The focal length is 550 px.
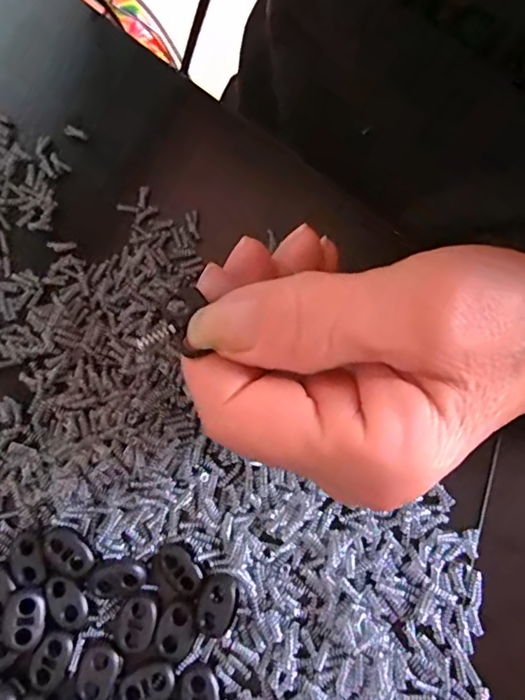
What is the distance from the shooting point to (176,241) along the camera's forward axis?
0.25 meters

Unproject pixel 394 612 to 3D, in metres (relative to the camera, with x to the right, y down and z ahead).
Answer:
(0.050, 0.099, 0.206)

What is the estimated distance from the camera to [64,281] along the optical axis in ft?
0.81

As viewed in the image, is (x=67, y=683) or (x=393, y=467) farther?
(x=67, y=683)

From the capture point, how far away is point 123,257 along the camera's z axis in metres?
0.25

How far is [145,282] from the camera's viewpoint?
242mm

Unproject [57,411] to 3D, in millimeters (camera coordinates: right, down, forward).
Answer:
(-86, 26, 230)

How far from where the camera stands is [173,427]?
0.23 metres

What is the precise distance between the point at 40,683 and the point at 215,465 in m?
0.10

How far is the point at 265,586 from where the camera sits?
209mm

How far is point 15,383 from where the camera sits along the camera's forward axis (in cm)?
23.8

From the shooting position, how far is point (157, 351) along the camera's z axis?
0.23 m

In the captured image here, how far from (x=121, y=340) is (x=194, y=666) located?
0.431 feet

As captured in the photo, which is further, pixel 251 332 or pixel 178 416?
pixel 178 416

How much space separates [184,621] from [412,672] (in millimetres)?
86

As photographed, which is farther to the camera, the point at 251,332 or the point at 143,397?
the point at 143,397

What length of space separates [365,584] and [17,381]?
0.17m

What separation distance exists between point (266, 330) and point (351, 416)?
0.03 metres

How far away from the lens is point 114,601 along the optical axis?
21.3 centimetres

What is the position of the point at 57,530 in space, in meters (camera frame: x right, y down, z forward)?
(-0.080, 0.070, 0.212)
